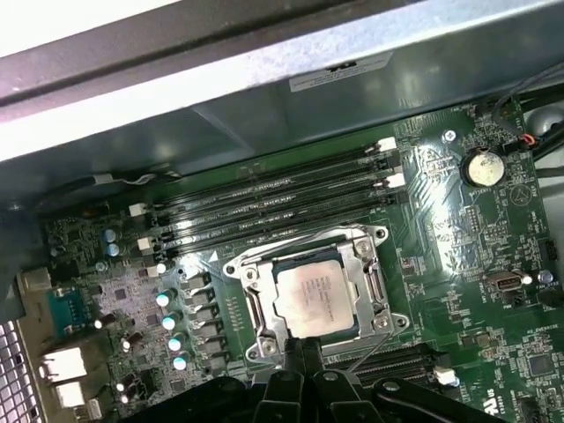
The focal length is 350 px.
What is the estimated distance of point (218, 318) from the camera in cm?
22.3

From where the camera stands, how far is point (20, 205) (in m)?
0.17

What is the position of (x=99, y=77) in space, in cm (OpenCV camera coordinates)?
(-3.5, -2.6, 6.6)

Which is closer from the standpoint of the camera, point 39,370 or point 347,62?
point 347,62

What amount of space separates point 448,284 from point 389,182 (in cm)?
7.4

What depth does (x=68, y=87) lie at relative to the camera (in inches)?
2.61

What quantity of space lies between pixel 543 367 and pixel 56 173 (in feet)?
0.93

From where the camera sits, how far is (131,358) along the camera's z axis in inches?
9.03

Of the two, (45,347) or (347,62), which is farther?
(45,347)

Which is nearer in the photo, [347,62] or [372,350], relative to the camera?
[347,62]

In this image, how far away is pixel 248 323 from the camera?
22.2 centimetres

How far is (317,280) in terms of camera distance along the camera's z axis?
209 millimetres

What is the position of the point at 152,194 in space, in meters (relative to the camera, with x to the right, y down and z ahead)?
(-0.081, -0.014, 0.221)

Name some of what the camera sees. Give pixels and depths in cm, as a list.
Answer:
- cpu [316,298]: 20.9 cm
- green motherboard [457,263]: 21.0 cm

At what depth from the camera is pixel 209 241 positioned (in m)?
0.22

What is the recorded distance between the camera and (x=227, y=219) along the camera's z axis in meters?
0.22

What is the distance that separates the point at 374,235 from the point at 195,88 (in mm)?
167

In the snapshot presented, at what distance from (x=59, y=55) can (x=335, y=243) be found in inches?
6.66
